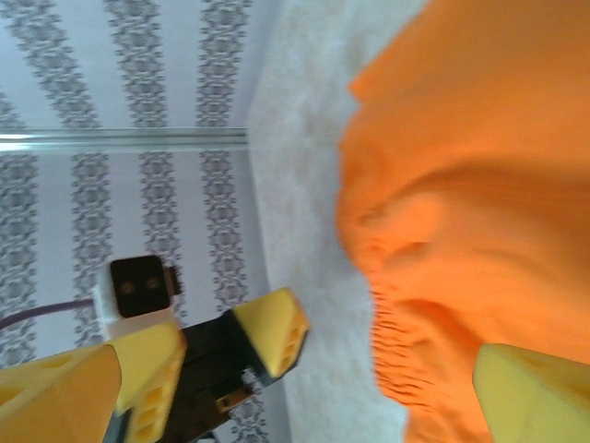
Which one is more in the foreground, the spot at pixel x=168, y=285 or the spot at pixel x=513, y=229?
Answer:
the spot at pixel x=513, y=229
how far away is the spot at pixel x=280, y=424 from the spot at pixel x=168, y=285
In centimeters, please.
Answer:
58.4 cm
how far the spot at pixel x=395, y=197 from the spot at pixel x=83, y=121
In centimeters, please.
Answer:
75.7 cm
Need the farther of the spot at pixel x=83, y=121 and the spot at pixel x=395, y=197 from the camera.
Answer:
the spot at pixel x=83, y=121
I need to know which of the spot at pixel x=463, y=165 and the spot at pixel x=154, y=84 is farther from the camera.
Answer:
the spot at pixel x=154, y=84
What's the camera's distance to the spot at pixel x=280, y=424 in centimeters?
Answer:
72.8 cm
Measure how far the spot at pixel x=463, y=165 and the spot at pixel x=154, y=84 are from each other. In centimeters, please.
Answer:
65.8 cm
